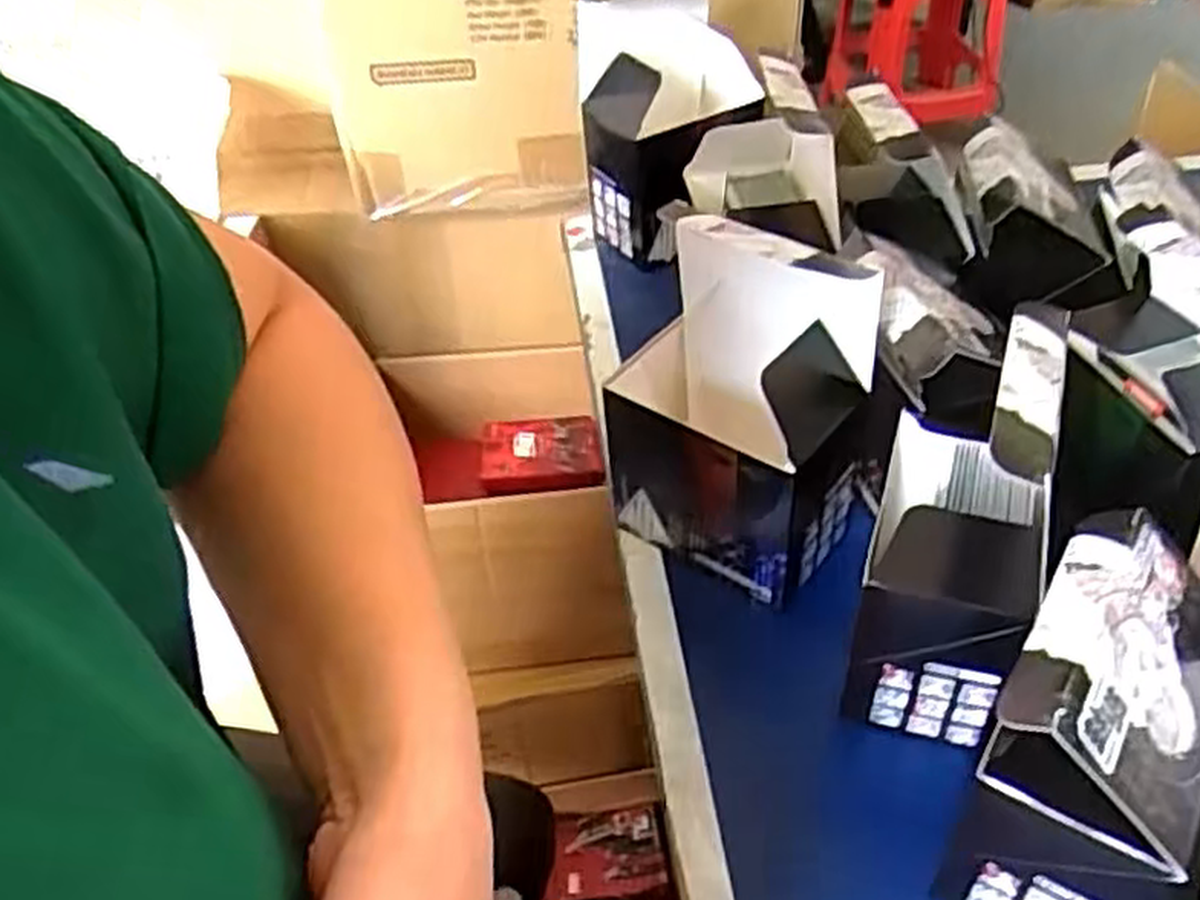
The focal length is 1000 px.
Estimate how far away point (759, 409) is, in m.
0.430
